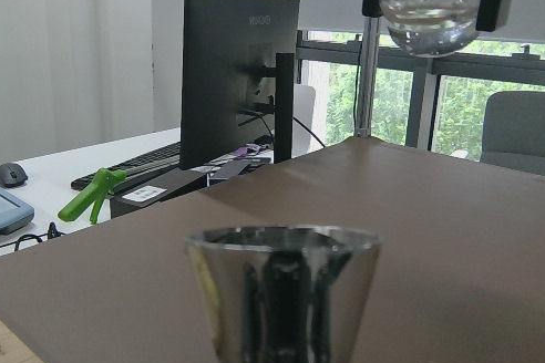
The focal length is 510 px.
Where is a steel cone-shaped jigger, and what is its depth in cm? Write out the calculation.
Location: (286, 289)
Edges: (208, 319), (360, 319)
Size in pixels = 360 - 208 = 152 px
Real size: about 3.5 cm
Depth = focal length * real size / size in pixels = 510 * 3.5 / 152 = 11.7 cm
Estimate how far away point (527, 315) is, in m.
0.585
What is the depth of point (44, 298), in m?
0.593
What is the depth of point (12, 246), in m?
0.898
